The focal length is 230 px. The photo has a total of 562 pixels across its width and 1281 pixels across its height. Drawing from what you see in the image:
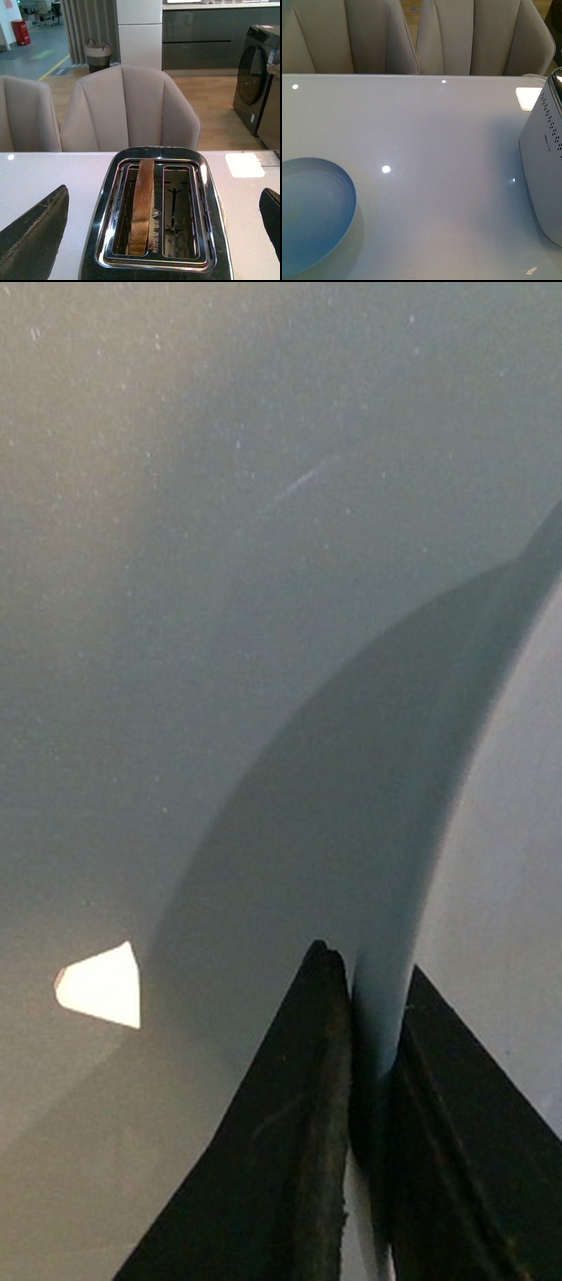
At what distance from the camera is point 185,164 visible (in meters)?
0.349

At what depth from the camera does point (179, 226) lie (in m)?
0.415

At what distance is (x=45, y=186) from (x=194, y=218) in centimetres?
45.9

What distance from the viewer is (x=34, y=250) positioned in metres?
0.074

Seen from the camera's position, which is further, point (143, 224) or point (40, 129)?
point (40, 129)

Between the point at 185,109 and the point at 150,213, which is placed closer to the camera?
the point at 150,213

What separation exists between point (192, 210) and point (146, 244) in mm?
78

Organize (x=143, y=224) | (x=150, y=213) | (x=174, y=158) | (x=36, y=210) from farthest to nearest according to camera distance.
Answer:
(x=174, y=158) → (x=150, y=213) → (x=143, y=224) → (x=36, y=210)

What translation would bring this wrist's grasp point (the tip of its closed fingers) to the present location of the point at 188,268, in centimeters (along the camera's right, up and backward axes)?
(3.6, -9.8, -11.6)

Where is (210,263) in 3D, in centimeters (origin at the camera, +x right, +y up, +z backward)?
(6.9, -11.9, -22.0)

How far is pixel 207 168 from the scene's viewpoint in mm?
341

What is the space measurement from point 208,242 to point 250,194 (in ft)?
1.224

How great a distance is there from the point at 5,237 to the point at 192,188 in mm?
269

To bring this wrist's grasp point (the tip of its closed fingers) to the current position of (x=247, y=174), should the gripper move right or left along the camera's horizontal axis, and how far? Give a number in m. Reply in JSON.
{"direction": "right", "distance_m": 0.278}

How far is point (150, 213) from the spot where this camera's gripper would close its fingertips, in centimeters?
18.1

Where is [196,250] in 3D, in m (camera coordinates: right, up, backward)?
(0.060, -0.117, -0.244)

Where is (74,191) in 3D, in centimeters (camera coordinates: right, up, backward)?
(-16.4, -13.0, -58.6)

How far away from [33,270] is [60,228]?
0.019 metres

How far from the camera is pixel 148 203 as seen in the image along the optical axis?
23.9 cm

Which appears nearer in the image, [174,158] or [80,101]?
[174,158]

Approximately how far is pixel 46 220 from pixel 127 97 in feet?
2.683

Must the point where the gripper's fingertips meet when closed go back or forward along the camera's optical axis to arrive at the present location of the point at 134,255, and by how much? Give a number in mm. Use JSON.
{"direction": "forward", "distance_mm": 129}

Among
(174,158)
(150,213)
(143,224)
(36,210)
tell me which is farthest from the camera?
(174,158)

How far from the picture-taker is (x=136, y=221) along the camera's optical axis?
24.2 cm

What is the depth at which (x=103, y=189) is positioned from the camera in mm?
317

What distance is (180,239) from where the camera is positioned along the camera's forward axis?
41.2cm

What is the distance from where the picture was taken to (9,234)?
7.0 cm
